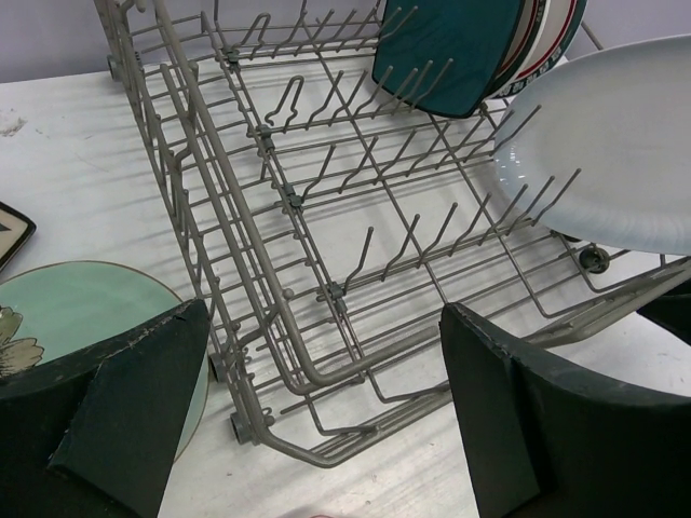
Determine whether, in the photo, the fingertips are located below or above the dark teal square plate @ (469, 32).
In the photo, the fingertips are below the dark teal square plate @ (469, 32).

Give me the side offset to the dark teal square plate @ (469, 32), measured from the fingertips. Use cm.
Best guess: 13.8 cm to the right.

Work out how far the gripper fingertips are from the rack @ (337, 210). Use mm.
Around 326 mm to the rack @ (337, 210).

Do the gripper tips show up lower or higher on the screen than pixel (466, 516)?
In the picture, the gripper tips appear higher than pixel (466, 516).

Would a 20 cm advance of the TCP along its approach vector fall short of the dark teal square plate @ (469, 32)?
yes

